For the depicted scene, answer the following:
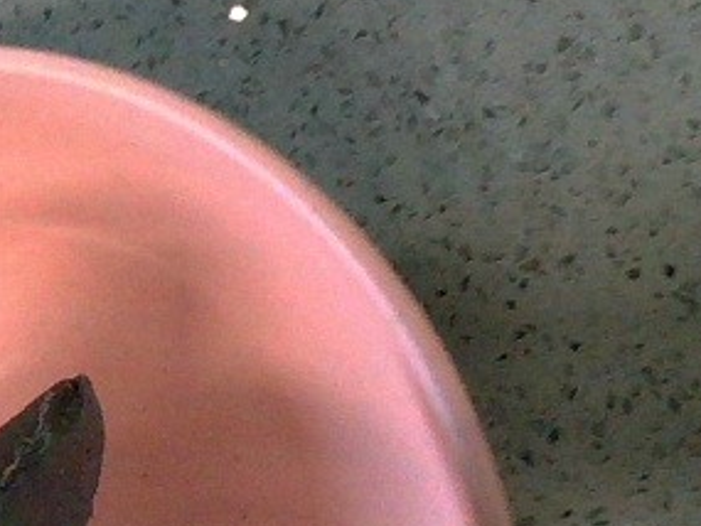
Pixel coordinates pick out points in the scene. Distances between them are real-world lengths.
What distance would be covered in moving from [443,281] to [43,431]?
0.247 ft

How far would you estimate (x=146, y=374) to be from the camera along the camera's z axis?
0.475ft

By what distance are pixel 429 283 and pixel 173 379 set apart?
0.04 metres

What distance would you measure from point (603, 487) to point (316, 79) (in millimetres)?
79

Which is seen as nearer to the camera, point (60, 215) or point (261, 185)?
point (261, 185)

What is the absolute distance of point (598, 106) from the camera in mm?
153

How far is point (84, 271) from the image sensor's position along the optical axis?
13.9 centimetres

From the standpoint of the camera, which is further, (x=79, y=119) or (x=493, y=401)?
(x=493, y=401)

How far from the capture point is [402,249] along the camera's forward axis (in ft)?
0.51

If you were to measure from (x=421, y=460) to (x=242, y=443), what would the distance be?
51 millimetres

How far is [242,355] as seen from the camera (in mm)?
134

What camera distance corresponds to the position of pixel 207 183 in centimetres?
10.4

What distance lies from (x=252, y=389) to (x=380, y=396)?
0.130 feet

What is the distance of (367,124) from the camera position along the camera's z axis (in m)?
0.16

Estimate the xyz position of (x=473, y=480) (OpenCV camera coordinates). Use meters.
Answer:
(0.011, 0.020, 0.091)

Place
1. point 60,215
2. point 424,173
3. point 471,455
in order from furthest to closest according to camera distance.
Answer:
point 424,173
point 60,215
point 471,455

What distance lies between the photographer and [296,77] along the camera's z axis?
6.46 inches

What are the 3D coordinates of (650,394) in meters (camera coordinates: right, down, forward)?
(0.044, 0.019, 0.144)

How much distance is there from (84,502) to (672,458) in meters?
0.08

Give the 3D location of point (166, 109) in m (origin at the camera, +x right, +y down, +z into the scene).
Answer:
(-0.018, -0.016, 0.098)

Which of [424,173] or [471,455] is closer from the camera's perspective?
[471,455]

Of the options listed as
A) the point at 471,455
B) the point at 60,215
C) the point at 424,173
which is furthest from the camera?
the point at 424,173

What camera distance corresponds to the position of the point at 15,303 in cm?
14.5
